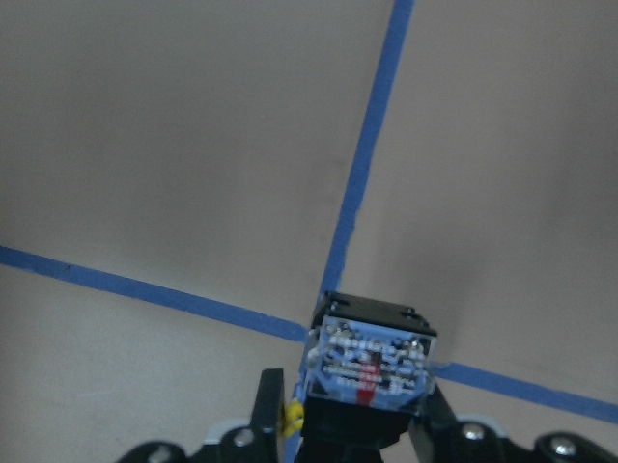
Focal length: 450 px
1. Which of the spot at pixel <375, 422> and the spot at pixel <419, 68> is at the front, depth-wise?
Checking the spot at pixel <375, 422> against the spot at pixel <419, 68>, the one with less depth is the spot at pixel <375, 422>.
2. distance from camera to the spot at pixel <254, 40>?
The spot at pixel <254, 40> is at a depth of 0.230 m.
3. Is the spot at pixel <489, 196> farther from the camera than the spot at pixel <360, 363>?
yes
